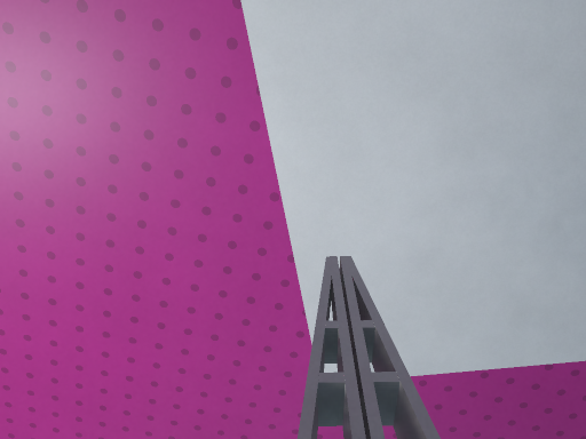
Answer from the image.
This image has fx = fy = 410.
<question>How much further along its pointing direction must the tool tip go to reach the level of the point at column 548, row 390?
(A) 1.3 inches (B) 2.3 inches (C) 4.2 inches</question>
<answer>B</answer>
<question>How much further along its pointing direction must the tool tip go to reach the level of the point at column 356, row 110?
(A) 3.2 inches (B) 5.4 inches</question>
<answer>A</answer>
<question>How much further along its pointing direction must the tool tip go to reach the level of the point at column 40, row 389?
(A) 2.8 inches (B) 1.5 inches (C) 0.4 inches (D) 0.8 inches</question>
<answer>A</answer>
